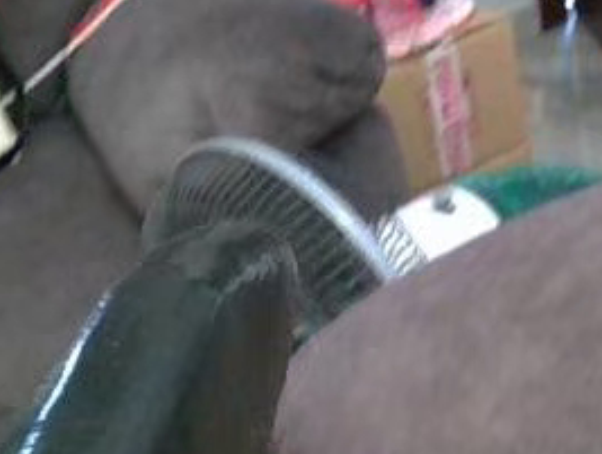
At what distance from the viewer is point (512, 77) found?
1.19 metres

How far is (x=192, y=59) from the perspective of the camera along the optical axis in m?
0.89

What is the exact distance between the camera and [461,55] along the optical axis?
1146 millimetres

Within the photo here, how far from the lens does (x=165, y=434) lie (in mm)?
63

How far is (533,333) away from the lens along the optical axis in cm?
40.0

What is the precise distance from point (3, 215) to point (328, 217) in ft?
1.58

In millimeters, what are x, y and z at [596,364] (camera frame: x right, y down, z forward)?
(127, 59, 380)

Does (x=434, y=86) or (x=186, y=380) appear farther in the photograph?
(x=434, y=86)

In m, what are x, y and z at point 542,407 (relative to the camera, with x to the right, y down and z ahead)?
(0.101, 0.076, 0.372)

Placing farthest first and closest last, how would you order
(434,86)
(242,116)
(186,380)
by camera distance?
1. (434,86)
2. (242,116)
3. (186,380)

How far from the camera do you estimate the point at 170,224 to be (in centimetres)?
75.3

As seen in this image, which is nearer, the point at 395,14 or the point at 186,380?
the point at 186,380

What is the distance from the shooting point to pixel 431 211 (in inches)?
30.89

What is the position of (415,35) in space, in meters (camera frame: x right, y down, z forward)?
(0.142, -0.238, 1.135)

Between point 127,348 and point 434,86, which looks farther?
point 434,86

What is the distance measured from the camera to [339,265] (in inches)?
24.53

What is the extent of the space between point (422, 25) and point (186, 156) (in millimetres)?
518

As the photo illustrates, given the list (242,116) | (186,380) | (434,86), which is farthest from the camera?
(434,86)

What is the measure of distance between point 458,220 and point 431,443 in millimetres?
413

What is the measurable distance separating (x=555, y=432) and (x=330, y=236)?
0.28 meters

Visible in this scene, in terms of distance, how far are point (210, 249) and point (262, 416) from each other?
0.053 feet

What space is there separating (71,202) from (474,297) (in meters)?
0.63

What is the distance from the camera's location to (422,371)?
404 mm
